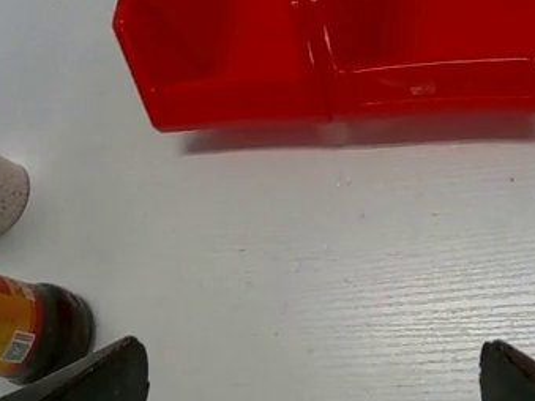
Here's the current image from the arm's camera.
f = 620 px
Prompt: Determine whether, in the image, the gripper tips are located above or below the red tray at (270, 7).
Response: below

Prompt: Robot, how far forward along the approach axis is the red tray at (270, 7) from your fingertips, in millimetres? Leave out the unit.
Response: 315

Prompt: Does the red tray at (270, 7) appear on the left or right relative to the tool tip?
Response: left

